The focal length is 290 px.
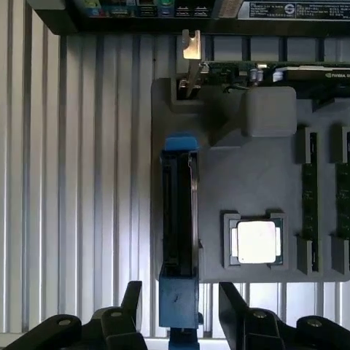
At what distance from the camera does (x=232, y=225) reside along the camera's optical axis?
0.28m

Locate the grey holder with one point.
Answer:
(217, 183)

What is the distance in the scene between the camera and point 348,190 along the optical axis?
0.28 metres

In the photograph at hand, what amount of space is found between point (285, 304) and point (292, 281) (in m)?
0.03

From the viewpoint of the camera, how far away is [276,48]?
1.018 ft

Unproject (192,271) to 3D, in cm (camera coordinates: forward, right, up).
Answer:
(14.7, 0.9, -4.9)

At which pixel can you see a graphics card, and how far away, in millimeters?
[290, 73], 226 millimeters

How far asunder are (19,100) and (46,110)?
0.100 ft

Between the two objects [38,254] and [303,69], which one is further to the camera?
[38,254]

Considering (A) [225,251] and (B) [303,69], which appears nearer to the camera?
(B) [303,69]

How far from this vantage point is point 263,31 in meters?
0.29

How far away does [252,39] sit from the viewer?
0.31 metres

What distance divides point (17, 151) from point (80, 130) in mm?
72

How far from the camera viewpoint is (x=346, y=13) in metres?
0.29

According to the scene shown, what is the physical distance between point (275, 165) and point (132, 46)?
7.60 inches

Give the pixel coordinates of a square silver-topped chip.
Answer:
[256,242]

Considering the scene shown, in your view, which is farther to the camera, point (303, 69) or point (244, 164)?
point (244, 164)

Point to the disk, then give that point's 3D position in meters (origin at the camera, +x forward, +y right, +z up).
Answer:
(178, 211), at (0.148, 0.002, -0.019)

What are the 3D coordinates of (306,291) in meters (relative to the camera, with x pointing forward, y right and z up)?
(0.306, 0.138, -0.122)

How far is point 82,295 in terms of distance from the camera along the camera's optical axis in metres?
0.30

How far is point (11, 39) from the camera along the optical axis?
0.971ft
